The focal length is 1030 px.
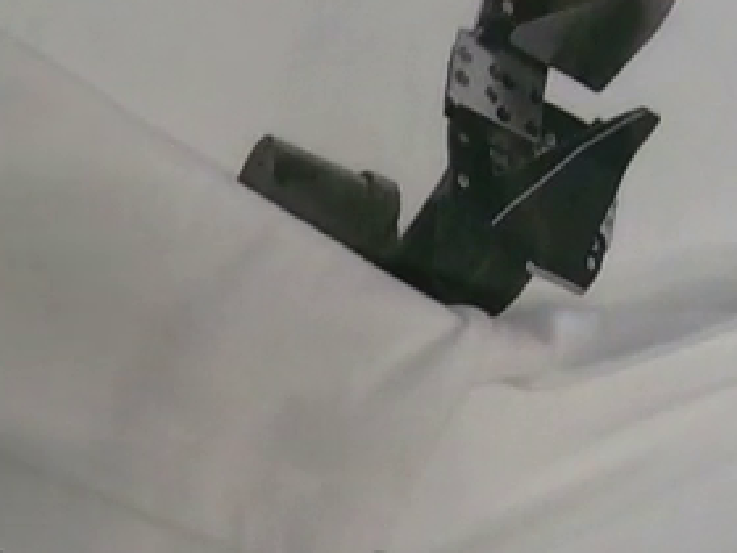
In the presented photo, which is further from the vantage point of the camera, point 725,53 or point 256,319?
point 725,53

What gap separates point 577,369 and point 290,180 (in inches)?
3.83

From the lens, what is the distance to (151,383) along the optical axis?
21.7cm

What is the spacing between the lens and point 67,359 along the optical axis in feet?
0.680

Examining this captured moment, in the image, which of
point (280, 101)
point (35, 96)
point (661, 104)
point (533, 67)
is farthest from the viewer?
point (661, 104)

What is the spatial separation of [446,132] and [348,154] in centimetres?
2.6

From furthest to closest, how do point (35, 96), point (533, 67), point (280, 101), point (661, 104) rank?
1. point (661, 104)
2. point (533, 67)
3. point (280, 101)
4. point (35, 96)

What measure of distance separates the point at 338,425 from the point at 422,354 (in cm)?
2.7

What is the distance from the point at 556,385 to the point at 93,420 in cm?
12.3

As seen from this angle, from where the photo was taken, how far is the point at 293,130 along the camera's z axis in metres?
0.227

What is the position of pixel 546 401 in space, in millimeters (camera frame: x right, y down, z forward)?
(45, 33, 272)

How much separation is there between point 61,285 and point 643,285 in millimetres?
155

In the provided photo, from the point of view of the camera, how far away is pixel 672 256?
0.287 m

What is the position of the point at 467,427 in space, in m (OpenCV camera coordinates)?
(0.024, 0.038, 0.261)

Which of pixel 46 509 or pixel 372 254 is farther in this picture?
pixel 372 254

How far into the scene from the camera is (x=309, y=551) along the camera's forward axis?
0.795ft

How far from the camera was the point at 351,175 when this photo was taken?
0.235 meters

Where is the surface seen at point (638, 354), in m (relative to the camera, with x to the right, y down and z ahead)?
(0.072, 0.022, 0.286)

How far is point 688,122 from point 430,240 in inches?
3.23

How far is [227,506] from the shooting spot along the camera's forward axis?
23.0 centimetres

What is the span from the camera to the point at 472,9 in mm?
246

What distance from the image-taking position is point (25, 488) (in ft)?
0.675

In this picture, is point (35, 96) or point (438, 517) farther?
point (438, 517)
